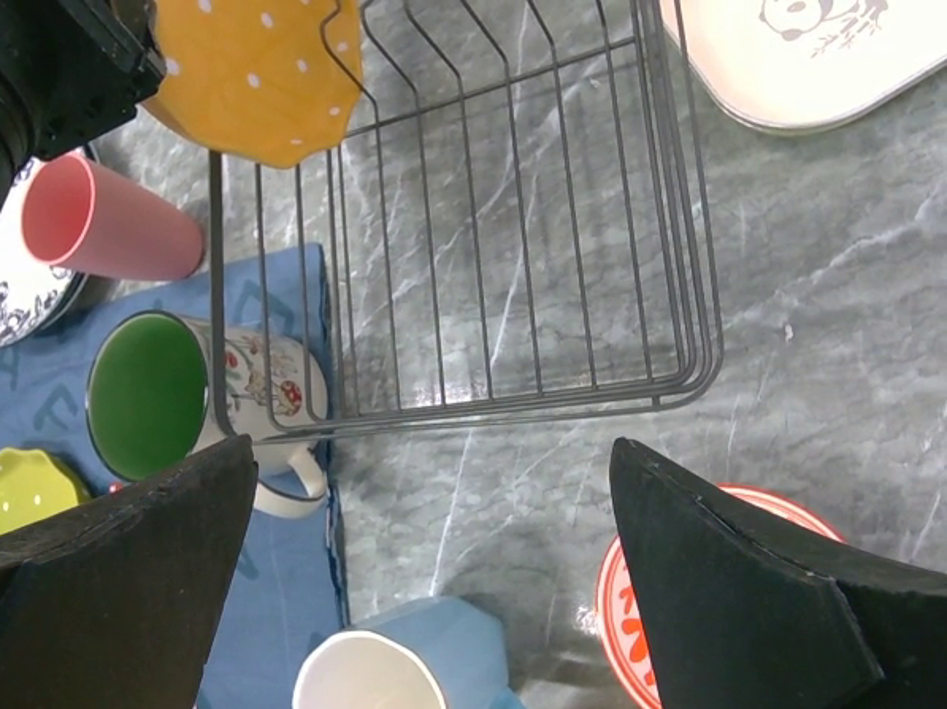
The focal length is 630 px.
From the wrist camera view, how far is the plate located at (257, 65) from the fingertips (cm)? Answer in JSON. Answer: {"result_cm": 26.8}
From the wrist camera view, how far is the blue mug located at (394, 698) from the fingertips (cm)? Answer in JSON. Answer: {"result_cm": 22.4}
